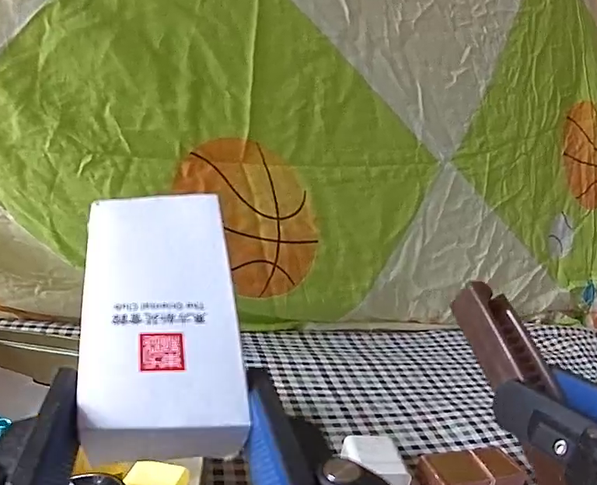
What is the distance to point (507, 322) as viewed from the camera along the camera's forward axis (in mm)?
187

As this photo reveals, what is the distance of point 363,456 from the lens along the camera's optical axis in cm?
28.0

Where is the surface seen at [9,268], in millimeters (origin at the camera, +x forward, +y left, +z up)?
(415, 289, -26)

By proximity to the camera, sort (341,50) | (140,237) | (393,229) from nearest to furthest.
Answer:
1. (140,237)
2. (341,50)
3. (393,229)

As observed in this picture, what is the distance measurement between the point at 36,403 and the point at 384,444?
24.9 cm

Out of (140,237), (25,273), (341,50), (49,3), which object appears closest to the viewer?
(140,237)

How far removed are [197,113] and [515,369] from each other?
1.184 ft

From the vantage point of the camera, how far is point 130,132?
16.24 inches

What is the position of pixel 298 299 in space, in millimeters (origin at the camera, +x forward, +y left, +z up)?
(509, -1, -61)

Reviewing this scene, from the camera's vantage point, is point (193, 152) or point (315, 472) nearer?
point (315, 472)

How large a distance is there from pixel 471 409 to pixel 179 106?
0.39 meters

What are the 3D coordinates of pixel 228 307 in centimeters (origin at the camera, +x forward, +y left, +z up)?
(12.0, 1.8, -1.7)

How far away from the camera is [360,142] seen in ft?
1.64

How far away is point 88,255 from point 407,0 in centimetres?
51.0

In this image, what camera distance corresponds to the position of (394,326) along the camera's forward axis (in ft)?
1.87

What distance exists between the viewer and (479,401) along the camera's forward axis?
41.7 cm

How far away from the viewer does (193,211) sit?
139 mm

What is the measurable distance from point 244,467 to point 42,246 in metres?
0.30

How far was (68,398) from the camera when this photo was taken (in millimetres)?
93

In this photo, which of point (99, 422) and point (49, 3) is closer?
point (99, 422)

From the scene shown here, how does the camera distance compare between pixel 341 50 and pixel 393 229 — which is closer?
pixel 341 50

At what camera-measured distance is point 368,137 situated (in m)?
0.50

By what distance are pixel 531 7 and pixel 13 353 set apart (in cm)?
75.6
